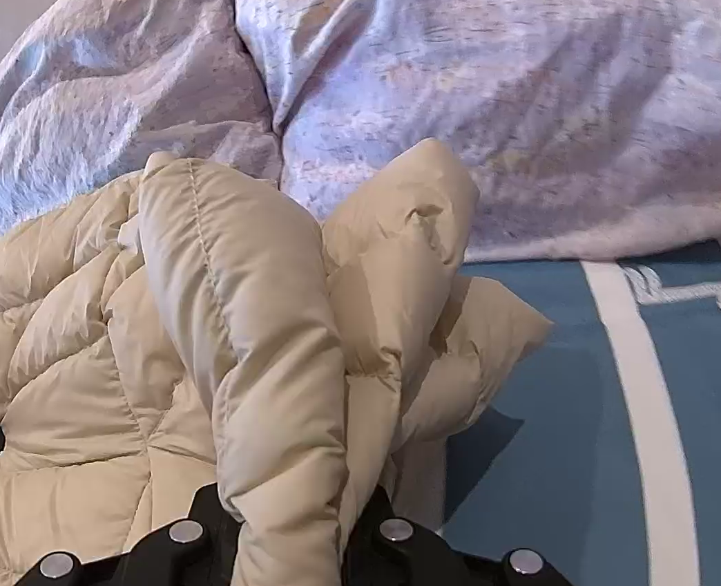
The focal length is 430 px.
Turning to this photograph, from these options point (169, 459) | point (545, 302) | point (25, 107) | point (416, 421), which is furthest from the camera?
point (25, 107)

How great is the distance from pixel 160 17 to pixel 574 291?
374mm

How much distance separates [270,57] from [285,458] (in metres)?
0.288

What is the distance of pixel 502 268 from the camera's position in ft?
0.954

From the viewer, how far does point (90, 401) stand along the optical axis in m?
0.120

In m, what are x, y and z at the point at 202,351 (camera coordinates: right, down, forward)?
(-0.030, 0.011, 0.077)

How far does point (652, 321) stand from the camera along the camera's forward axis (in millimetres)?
219

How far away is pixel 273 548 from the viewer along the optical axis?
0.057 metres

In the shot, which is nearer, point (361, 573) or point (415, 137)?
point (361, 573)

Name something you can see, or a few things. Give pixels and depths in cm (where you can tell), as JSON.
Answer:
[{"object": "blue bedsheet", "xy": [672, 412]}, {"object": "jacket", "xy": [71, 377], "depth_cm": 12.1}, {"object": "crumpled lilac duvet", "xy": [499, 66], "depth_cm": 21.7}]

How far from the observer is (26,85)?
28.2 cm

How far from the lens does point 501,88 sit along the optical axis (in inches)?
8.80

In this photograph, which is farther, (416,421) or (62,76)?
(62,76)

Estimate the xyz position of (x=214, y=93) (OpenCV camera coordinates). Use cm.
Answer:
(-11.2, -16.7, 30.8)

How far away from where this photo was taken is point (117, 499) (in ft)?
0.344

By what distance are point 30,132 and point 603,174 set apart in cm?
47.9

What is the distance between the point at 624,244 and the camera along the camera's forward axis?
253 mm

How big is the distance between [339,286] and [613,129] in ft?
0.760
